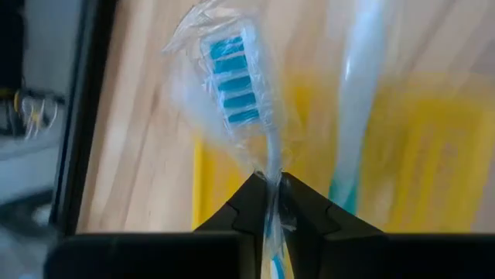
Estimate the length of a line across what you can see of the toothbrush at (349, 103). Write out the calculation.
Real size ≈ 1.7 cm
Opposite edges: (338, 101), (370, 107)
Apparent size = √((370 − 338)² + (107 − 101)²) = 33 px
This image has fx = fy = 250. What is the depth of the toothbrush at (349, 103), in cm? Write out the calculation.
Depth = focal length × real size ÷ apparent size = 250 × 1.7 ÷ 33 = 12.9 cm
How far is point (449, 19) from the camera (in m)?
0.118
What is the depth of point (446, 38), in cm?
11.9
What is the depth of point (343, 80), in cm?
14.1
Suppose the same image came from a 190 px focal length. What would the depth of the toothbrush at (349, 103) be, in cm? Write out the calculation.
Depth = focal length × real size ÷ apparent size = 190 × 1.7 ÷ 33 = 9.8 cm
